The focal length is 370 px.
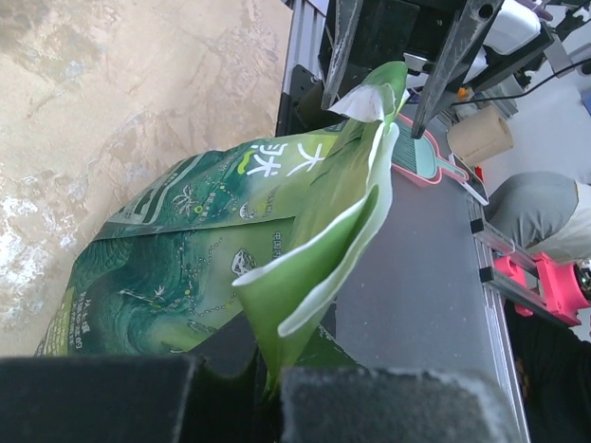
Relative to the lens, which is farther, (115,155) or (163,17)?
(163,17)

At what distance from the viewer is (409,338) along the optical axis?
508 millimetres

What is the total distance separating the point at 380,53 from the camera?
265mm

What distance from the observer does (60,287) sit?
0.902ft

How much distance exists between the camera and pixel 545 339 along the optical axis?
97.2cm

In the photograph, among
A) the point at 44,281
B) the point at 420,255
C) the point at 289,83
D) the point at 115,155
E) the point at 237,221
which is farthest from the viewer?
the point at 420,255

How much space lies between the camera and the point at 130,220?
0.253 meters

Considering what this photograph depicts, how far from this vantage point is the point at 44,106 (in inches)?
12.40

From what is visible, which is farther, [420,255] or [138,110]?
[420,255]

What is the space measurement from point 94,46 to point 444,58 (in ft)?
1.093

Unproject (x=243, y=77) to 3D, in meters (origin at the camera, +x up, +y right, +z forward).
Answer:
(0.194, -0.070, 0.499)

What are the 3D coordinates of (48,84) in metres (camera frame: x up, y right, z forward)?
(0.119, -0.215, 0.324)

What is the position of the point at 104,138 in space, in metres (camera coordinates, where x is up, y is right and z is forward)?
(0.076, -0.175, 0.340)

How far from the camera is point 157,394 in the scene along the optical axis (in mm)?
32

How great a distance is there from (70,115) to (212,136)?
14.2 centimetres

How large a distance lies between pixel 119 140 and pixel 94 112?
0.033 meters

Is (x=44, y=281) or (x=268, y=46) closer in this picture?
(x=44, y=281)

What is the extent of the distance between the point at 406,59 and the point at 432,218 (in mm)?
464

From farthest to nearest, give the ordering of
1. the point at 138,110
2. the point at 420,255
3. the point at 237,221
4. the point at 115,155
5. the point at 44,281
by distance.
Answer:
the point at 420,255 → the point at 138,110 → the point at 115,155 → the point at 44,281 → the point at 237,221

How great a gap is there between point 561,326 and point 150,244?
41.50 inches

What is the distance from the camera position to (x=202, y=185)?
24.1 cm

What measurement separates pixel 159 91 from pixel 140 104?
0.105ft

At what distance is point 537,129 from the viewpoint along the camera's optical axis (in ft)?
8.451
